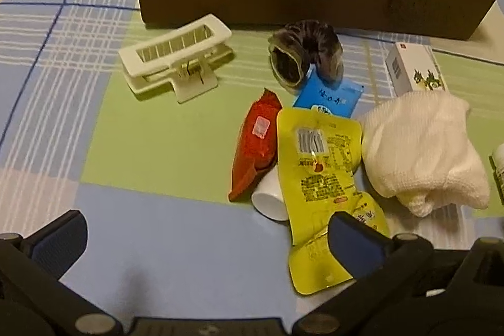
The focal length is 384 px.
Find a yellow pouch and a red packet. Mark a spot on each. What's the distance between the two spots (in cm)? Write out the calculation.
Yellow pouch: at (320, 171), depth ≈ 22.6 cm
Red packet: at (256, 141), depth ≈ 22.6 cm
Gap in the image plane ≈ 4.4 cm
Depth gap = 22.6 - 22.6 = 0.0 cm
Distance = √(gap in the image plane² + depth gap²) = √(4.4² + 0.0²) = 4.4 cm
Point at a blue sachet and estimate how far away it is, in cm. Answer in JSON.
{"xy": [328, 97], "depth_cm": 29.1}
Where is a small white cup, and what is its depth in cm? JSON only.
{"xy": [268, 200], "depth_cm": 22.5}
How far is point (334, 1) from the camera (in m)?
0.303
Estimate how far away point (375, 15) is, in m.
0.317
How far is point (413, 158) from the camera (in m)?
0.208
